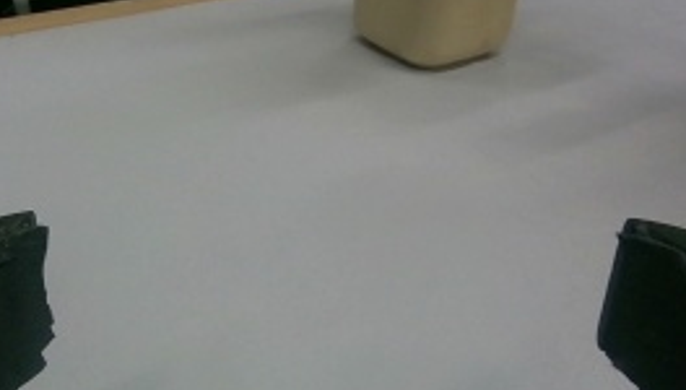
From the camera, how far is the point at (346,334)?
18.6 centimetres
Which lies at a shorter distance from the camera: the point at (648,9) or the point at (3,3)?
the point at (648,9)
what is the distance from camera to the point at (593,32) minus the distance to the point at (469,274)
22.2 centimetres
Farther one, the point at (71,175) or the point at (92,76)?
the point at (92,76)
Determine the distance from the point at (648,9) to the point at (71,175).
46.1 centimetres
